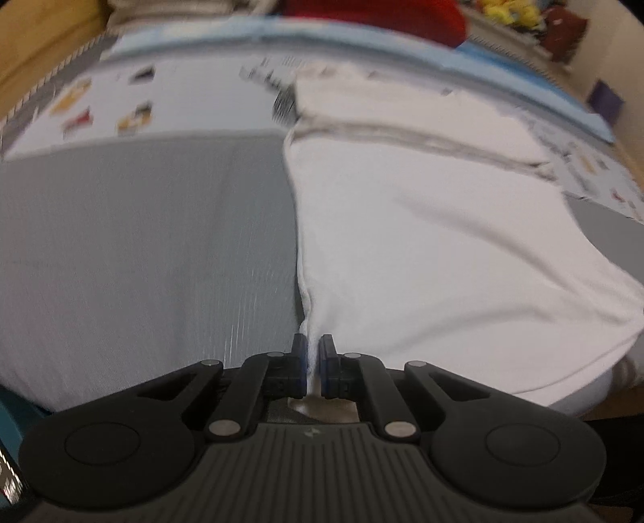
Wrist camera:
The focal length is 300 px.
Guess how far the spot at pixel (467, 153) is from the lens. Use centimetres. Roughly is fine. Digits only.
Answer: 38
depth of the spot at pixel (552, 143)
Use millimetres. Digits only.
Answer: 496
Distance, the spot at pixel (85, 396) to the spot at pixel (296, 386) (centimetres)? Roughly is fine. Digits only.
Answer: 20
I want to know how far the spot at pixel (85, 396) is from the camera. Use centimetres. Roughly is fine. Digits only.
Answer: 17
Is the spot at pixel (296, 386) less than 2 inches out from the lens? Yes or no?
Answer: No
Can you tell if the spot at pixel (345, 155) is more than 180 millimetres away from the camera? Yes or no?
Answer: Yes
